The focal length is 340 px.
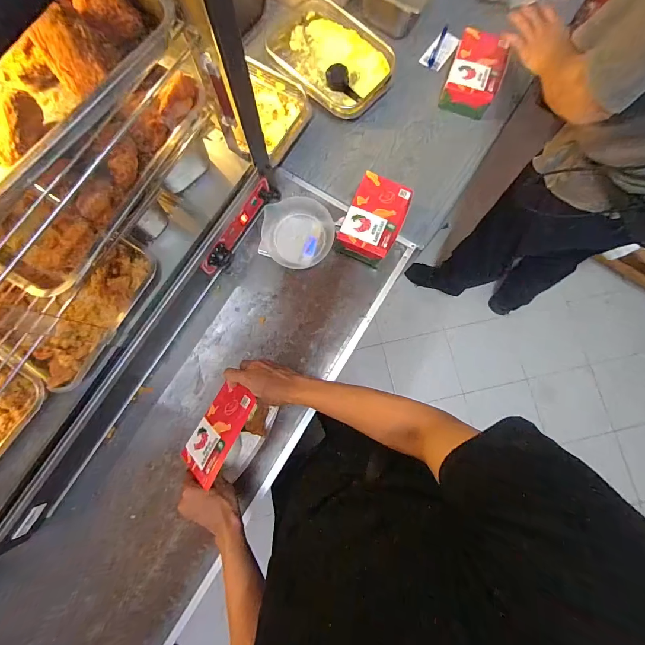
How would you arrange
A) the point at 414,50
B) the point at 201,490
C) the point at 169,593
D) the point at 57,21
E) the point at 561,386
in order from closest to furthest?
1. the point at 57,21
2. the point at 201,490
3. the point at 169,593
4. the point at 414,50
5. the point at 561,386

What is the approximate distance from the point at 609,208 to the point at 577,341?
1101mm

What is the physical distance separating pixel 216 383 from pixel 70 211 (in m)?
0.411

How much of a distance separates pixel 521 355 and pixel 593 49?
4.220 feet

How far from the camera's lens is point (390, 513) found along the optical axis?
43.8 centimetres

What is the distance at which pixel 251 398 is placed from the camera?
23.76 inches

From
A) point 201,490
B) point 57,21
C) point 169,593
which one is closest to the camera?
point 57,21

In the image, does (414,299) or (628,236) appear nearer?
(628,236)

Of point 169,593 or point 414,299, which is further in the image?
point 414,299

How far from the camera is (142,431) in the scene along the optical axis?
0.724 metres

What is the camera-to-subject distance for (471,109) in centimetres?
79.7

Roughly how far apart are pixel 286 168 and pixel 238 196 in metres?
0.201

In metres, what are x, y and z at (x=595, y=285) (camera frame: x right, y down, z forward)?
(1.199, -0.163, 1.475)

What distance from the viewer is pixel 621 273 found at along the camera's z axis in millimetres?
1437

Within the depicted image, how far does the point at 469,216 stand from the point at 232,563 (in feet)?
4.801

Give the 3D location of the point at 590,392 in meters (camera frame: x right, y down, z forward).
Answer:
(1.138, 0.296, 1.429)

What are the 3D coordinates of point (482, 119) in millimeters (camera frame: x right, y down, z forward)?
(392, -497, 822)

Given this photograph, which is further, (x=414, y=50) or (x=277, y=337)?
(x=414, y=50)

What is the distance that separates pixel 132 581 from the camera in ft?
2.212

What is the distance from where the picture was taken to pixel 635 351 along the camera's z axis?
1503 mm

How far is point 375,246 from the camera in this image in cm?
70.1

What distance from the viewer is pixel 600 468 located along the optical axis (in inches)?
55.52

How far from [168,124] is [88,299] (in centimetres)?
34.3
